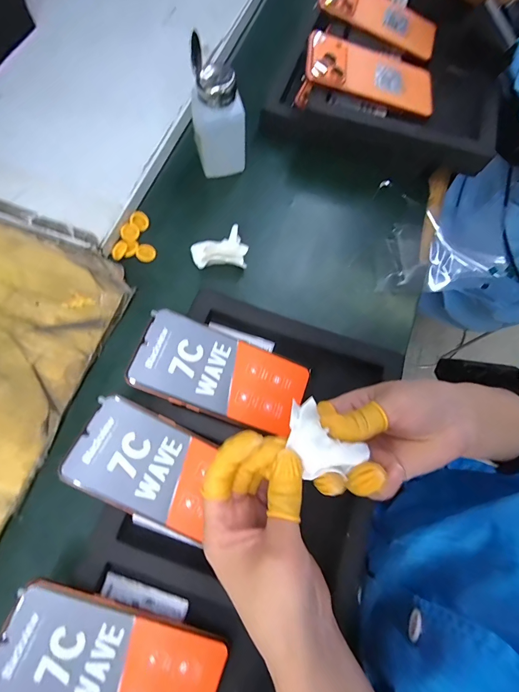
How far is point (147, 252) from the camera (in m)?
0.370
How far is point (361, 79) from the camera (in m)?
0.379
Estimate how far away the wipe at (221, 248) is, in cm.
37.5
